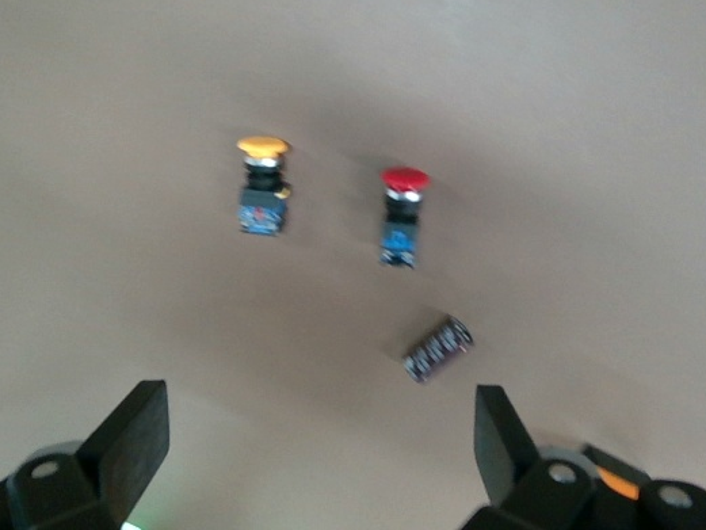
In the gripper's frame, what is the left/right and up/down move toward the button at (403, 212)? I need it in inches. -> 1.9in to the right / 1.0in up
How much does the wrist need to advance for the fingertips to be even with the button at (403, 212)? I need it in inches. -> 10.7in
